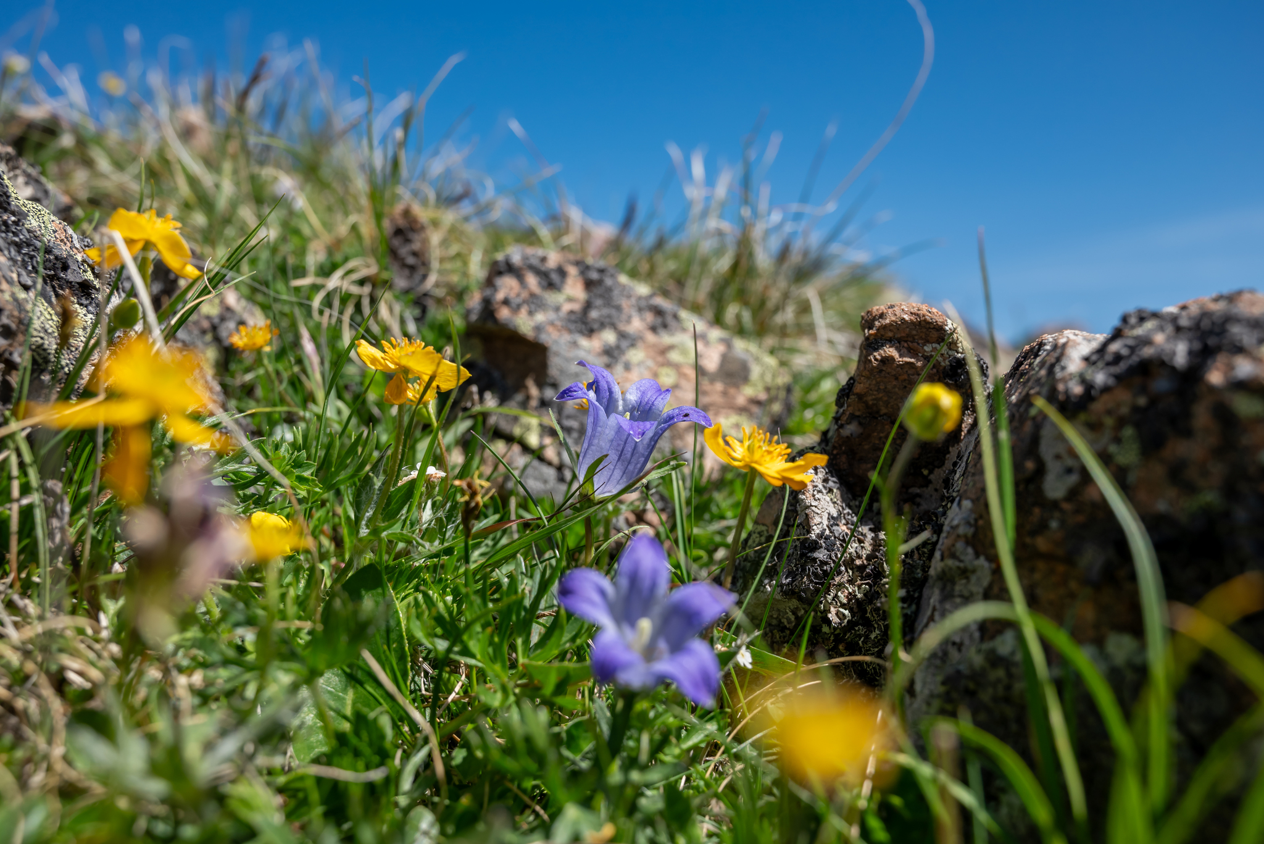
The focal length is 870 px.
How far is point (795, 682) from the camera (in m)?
0.210
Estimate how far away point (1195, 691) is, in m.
0.149
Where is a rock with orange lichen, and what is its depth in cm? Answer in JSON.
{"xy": [840, 500], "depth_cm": 25.2}
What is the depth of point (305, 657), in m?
0.164
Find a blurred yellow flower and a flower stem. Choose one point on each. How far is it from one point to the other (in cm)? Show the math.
Blurred yellow flower: pixel (142, 395), depth ≈ 15.5 cm
Flower stem: pixel (895, 543), depth ≈ 16.8 cm
Gap in the image plane ≈ 14.0 cm
Depth gap = 16.8 - 15.5 = 1.3 cm
Straight-line distance = √(gap in the image plane² + depth gap²) = √(14.0² + 1.3²) = 14.1 cm
